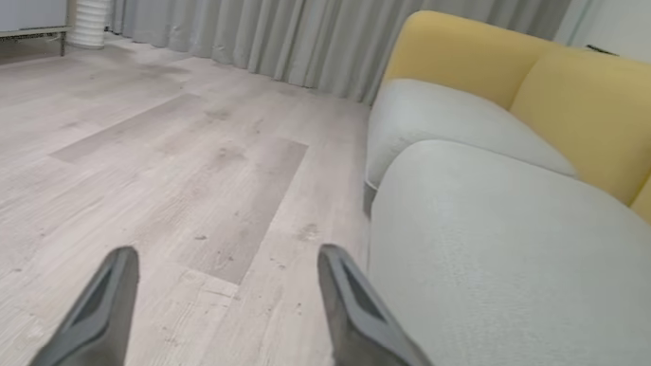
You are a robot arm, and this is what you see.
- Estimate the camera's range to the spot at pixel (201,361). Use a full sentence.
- By my estimate, the spot at pixel (201,361) is 0.8m from the camera.
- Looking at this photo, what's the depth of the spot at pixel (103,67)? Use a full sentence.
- From the lens, the spot at pixel (103,67) is about 2.4m away.
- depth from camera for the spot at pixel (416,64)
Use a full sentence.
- The spot at pixel (416,64) appears at a camera distance of 2.5m.
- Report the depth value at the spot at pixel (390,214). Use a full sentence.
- The distance from the camera to the spot at pixel (390,214) is 1.0m.
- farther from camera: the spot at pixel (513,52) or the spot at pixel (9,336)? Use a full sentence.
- Between the spot at pixel (9,336) and the spot at pixel (513,52), the one that lies farther from the camera is the spot at pixel (513,52).
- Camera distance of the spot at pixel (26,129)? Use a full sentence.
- Seen from the camera, the spot at pixel (26,129) lies at a depth of 1.4m.
